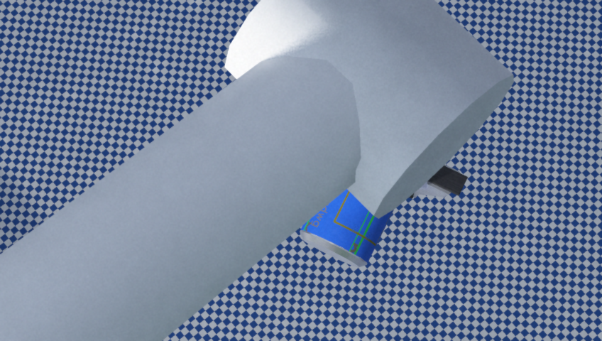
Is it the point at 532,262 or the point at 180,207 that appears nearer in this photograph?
the point at 180,207

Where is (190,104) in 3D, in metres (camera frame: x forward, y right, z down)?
(2.125, -0.170, -0.101)

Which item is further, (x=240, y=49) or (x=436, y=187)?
(x=436, y=187)

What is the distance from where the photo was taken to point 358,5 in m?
0.656

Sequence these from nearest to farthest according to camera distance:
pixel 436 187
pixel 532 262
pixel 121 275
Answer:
1. pixel 121 275
2. pixel 436 187
3. pixel 532 262

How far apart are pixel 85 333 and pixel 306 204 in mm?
123

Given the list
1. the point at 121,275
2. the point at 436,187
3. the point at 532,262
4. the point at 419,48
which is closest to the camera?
the point at 121,275

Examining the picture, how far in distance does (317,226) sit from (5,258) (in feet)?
1.261

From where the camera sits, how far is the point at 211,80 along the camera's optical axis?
213.6 cm

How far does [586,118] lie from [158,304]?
160.5 cm

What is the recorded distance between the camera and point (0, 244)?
206.6cm

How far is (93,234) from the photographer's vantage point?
23.52 inches

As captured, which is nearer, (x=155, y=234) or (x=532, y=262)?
(x=155, y=234)

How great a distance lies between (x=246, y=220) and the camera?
622 mm

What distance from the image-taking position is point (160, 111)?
6.962 ft

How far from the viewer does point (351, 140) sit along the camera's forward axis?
2.133ft

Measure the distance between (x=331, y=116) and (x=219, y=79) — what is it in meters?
1.503

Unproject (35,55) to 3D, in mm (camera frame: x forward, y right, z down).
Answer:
(2146, -413, -180)

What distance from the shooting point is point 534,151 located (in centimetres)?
210.7

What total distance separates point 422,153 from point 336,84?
0.051 m

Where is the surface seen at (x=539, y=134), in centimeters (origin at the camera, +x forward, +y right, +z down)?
(211.4, 36.5, -5.5)

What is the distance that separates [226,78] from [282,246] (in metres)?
0.281

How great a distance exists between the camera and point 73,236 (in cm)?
59.9
